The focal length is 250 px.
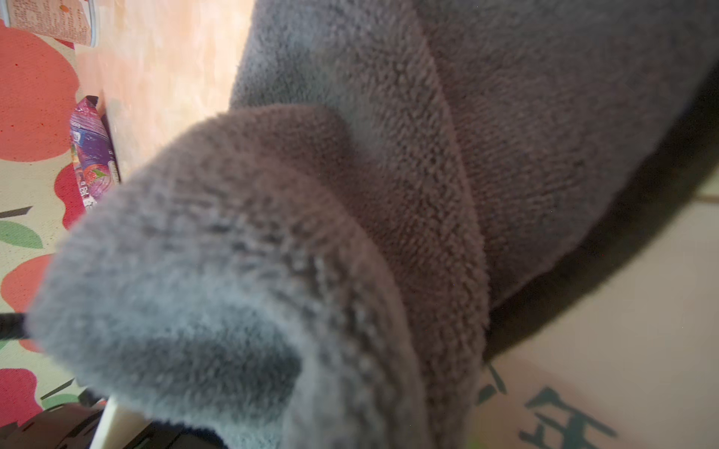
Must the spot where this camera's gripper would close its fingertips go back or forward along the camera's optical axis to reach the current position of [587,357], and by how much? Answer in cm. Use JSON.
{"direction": "back", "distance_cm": 3.2}

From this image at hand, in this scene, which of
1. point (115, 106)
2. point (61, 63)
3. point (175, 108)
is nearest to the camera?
point (175, 108)

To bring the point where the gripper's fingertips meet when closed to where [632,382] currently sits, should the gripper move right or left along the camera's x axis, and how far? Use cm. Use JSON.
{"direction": "right", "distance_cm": 6.4}

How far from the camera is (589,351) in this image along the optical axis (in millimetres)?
63

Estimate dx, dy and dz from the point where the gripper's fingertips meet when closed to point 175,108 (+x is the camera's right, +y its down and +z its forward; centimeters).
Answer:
(-14.1, -12.9, 9.5)

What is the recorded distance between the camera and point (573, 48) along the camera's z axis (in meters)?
0.056

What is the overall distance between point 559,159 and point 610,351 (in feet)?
0.147

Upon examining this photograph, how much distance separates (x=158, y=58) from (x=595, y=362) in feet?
0.969

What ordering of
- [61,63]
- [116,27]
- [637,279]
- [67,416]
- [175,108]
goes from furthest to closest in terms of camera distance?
[61,63] > [116,27] > [175,108] > [67,416] > [637,279]

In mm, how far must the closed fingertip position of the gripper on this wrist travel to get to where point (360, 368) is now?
51

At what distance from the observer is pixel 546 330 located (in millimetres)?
69

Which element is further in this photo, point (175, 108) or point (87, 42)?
point (87, 42)

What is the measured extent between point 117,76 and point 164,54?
0.139m

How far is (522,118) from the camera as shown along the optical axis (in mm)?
62

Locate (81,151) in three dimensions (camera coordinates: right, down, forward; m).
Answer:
(-0.340, -0.077, 0.306)

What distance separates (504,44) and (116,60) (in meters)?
0.370

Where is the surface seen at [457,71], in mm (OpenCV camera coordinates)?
(26, -37, 67)

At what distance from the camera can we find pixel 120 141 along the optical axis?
11.89 inches

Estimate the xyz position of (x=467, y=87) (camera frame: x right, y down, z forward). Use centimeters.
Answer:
(2.8, -3.3, 6.7)

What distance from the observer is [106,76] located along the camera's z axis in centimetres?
29.6

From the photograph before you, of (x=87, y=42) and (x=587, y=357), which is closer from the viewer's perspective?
(x=587, y=357)

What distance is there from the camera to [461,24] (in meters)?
0.064

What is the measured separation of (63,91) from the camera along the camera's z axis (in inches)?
16.28

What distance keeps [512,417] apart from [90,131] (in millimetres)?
464

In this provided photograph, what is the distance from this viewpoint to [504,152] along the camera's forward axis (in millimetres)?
65

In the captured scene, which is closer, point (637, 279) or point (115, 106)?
point (637, 279)
